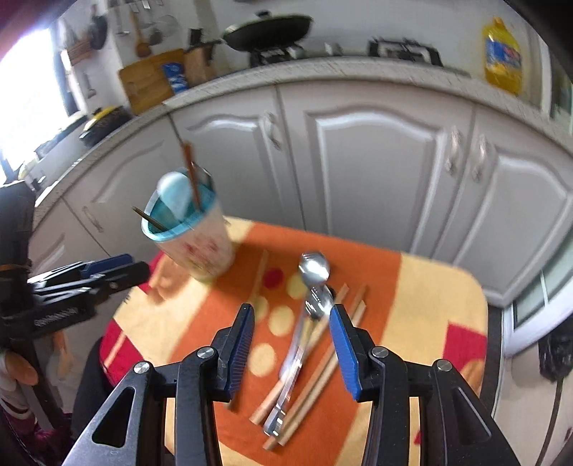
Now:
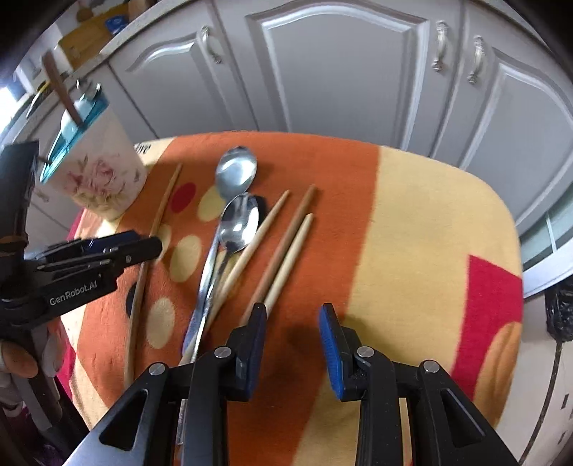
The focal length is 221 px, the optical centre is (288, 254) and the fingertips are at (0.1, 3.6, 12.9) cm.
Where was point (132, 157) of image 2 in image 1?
[225, 235]
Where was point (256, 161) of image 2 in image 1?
[328, 263]
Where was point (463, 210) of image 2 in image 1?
[449, 294]
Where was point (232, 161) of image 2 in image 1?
[314, 262]
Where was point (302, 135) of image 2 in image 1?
[353, 244]
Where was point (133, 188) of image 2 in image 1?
[225, 260]
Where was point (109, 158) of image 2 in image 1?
[215, 237]
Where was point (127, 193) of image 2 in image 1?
[221, 263]
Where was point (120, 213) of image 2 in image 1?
[213, 278]
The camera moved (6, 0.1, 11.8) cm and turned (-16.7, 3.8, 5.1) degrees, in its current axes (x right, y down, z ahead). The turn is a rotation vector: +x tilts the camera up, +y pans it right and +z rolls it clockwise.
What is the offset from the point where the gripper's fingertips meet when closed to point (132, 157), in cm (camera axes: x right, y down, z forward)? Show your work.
Match in image 1: (225, 235)
Lens distortion: too large to triangulate
Depth by eye ≈ 19.1 cm
Right of the camera ≈ -18.1 cm
Down from the camera ≈ -11.3 cm
From the fingertips = (right, down, depth) − fingertips = (-18.1, -11.3, 19.1) − (0.1, 3.6, 12.9) = (-18.2, -14.9, 6.2) cm
Would closing now pinch that exact spot? no
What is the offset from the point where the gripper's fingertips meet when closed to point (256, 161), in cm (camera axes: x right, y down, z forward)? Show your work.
Match in image 1: (328, 263)
Lens distortion: small
Corrected for the turn = (328, 263) rotated by (16.7, -3.8, -5.1) degrees = (312, 195)
Disparity in x = 312 − 256 = 56 px
Pixels from centre = 312 − 288 = 24 px
Depth = (focal length × move right − pixels from centre × move ahead) / disparity = (221 × 6 − 24 × 11.8) / 56 = (1326 − 283.2) / 56 = 1042.8 / 56 = 18.6 cm
Right of the camera ≈ -2.9 cm
Down from the camera ≈ -8.4 cm
From the fingertips = (right, down, depth) − fingertips = (-2.9, -8.4, 18.6) − (0.1, 3.6, 12.9) = (-3.0, -12.0, 5.7) cm
Would closing now pinch that exact spot? no
